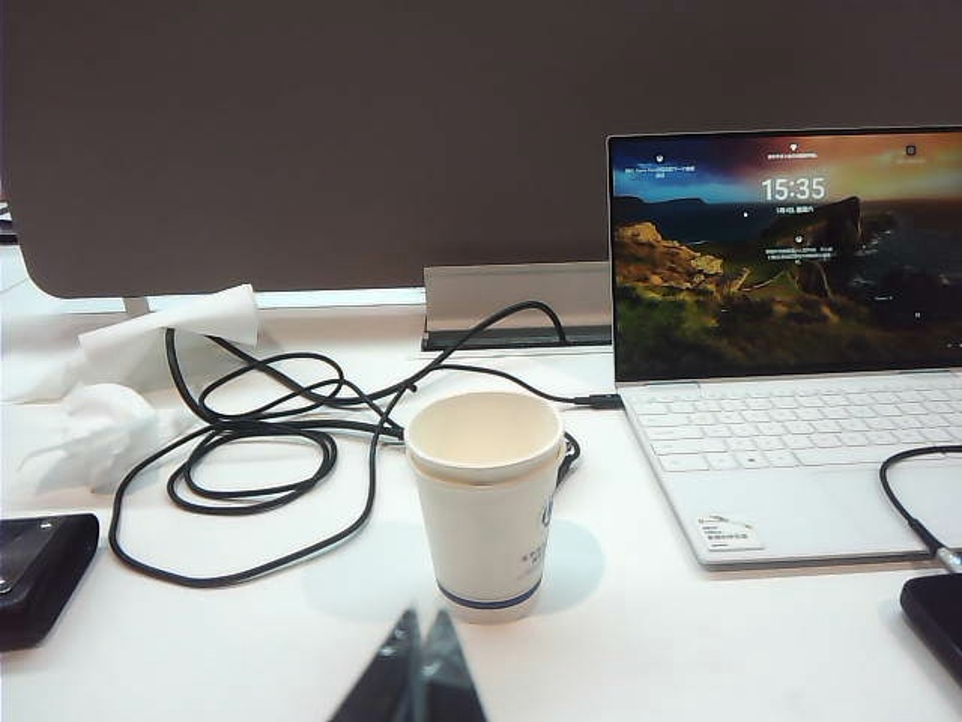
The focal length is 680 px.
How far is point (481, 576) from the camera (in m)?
0.311
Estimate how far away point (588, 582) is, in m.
0.352
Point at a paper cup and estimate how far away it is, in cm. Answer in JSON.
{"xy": [486, 452], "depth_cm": 34.5}
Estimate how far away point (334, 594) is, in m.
0.349
